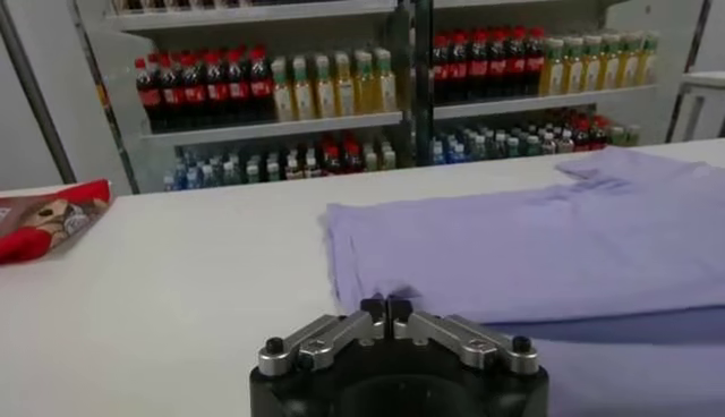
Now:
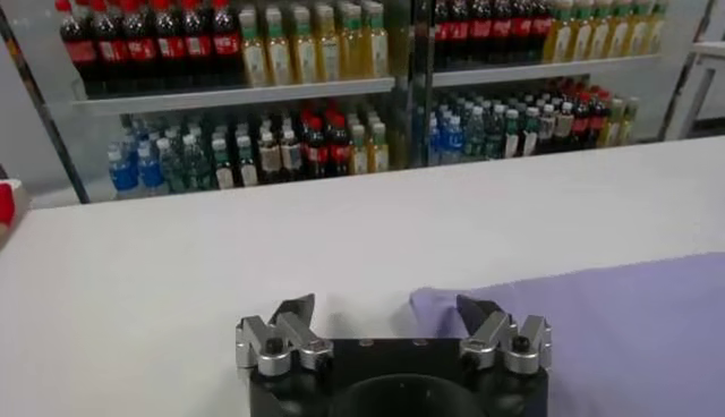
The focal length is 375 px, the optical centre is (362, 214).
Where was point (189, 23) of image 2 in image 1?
[232, 72]
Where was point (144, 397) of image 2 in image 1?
[179, 278]
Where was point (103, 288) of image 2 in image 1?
[160, 234]
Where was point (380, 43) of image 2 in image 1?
[388, 83]
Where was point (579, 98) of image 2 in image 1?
[578, 126]
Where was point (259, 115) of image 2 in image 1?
[288, 146]
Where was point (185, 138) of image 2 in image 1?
[225, 165]
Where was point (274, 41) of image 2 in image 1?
[299, 84]
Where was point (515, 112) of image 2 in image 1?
[516, 140]
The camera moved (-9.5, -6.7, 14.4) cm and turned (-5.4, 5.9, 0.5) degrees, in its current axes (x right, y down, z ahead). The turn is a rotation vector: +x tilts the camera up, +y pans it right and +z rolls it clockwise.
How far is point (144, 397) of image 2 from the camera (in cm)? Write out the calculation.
In image 1: (179, 278)
Lens distortion: small
With the camera's turn undone = (179, 278) rotated by (5.4, -5.9, -0.5) degrees = (132, 247)
Disparity in y = 247 - 397 = -150 px
Pixels from centre = 247 - 214 = 33 px
Depth = (focal length × move down - pixels from centre × move ahead) / disparity = (375 × (-6.7) - 33 × 14.4) / (-150) = (-2512.5 - 475.2) / (-150) = -2987.7 / (-150) = 19.9 cm
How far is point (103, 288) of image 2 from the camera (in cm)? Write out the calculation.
In image 1: (160, 234)
Lens distortion: small
With the camera's turn undone = (160, 234) rotated by (5.4, -5.9, -0.5) degrees = (107, 201)
Disparity in y = 201 - 288 = -87 px
Pixels from centre = 201 - 214 = -13 px
Depth = (focal length × move down - pixels from centre × move ahead) / disparity = (375 × (-6.7) - (-13) × 14.4) / (-87) = (-2512.5 - (-187.2)) / (-87) = -2325.3 / (-87) = 26.7 cm
